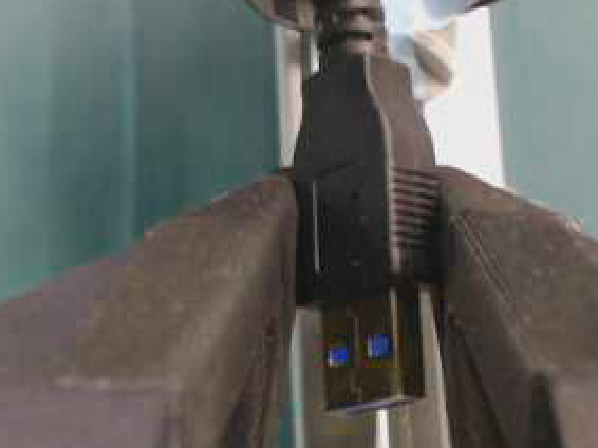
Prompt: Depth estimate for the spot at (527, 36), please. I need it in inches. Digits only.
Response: 8.4

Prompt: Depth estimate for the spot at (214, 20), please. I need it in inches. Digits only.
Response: 8.3

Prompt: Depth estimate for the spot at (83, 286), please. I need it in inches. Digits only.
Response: 4.0

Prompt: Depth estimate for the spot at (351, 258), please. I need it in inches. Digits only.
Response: 5.8

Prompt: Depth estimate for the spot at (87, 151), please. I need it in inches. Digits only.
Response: 8.1

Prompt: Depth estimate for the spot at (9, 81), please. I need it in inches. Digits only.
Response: 8.2

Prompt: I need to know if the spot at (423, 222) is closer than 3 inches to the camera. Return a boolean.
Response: False

